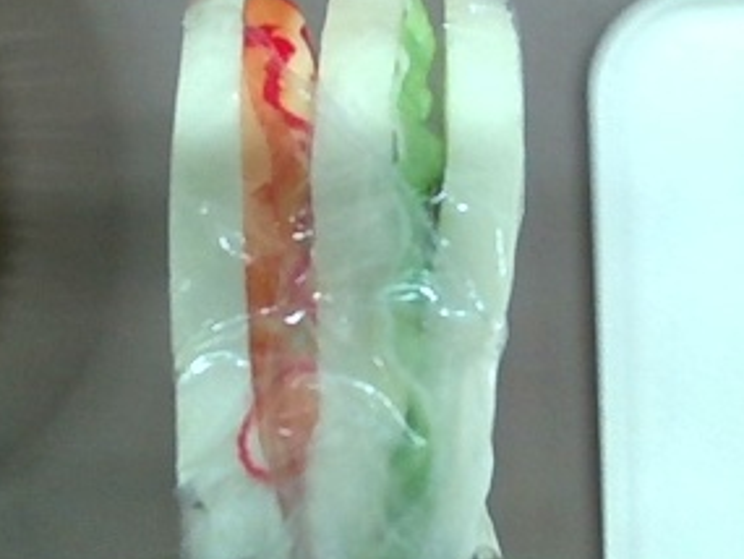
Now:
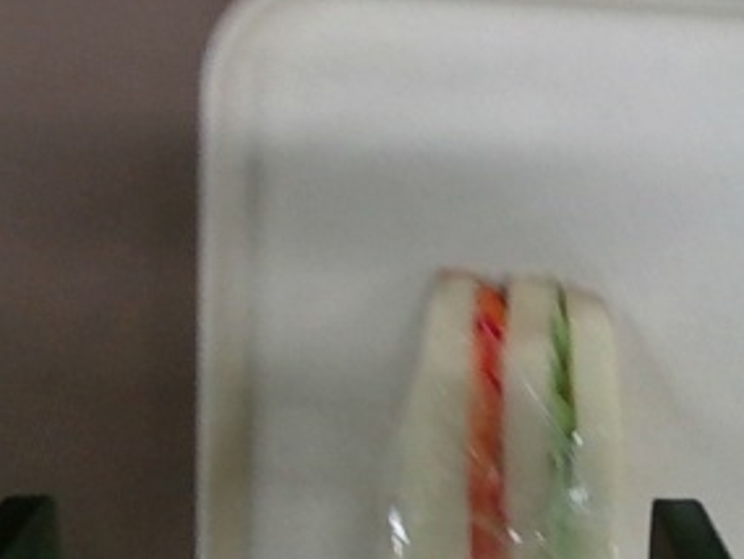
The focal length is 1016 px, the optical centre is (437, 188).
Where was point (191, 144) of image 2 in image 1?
[574, 149]
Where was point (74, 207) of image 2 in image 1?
hidden
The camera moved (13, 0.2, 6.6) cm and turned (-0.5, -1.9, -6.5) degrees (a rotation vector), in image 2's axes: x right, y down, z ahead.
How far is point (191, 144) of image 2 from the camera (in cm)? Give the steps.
In image 1: (574, 149)
Lens distortion: small
With the camera's turn undone = (574, 149) rotated by (0.5, 1.9, 6.5) degrees = (613, 158)
Disparity in x = 613 − 191 = 422 px
Pixels from centre = 613 − 437 = 176 px
Depth = (focal length × move right − pixels from centre × move ahead) / disparity = (1016 × 13 − 176 × 6.6) / 422 = (13208 − 1161.6) / 422 = 12046.4 / 422 = 28.5 cm
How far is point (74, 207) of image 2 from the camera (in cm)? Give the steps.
In image 1: hidden, so can't triangulate
Estimated depth ≈ 29.5 cm
